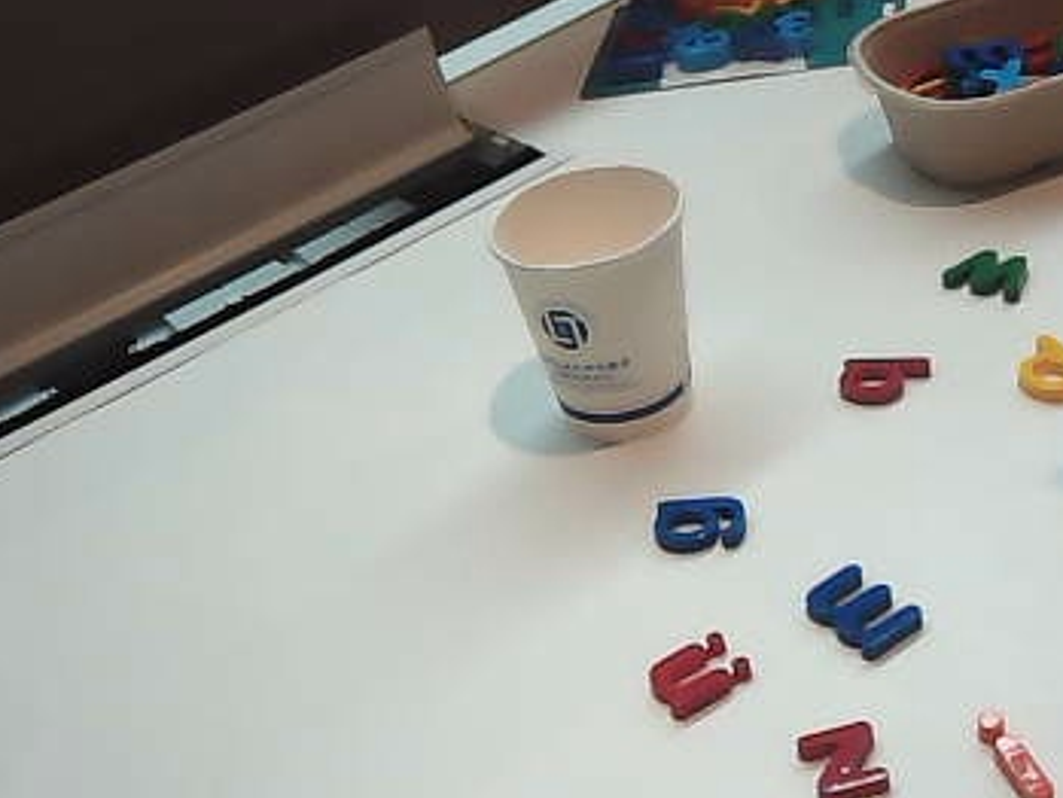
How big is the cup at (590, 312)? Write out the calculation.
Physical size ≈ 10.3 cm
Opposite edges: (583, 170), (598, 441)
Size in the image = √((598 - 583)² + (441 - 170)²) = 271 px
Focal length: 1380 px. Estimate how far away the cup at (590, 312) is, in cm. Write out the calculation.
Distance = focal length · physical size / size in the image = 1380 · 10.3 / 271 = 52.5 cm
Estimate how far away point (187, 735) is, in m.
0.464
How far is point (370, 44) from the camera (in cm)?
79.9
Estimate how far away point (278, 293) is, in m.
0.691
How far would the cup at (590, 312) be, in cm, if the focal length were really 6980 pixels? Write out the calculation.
Distance = focal length · physical size / size in the image = 6980 · 10.3 / 271 = 265.3 cm
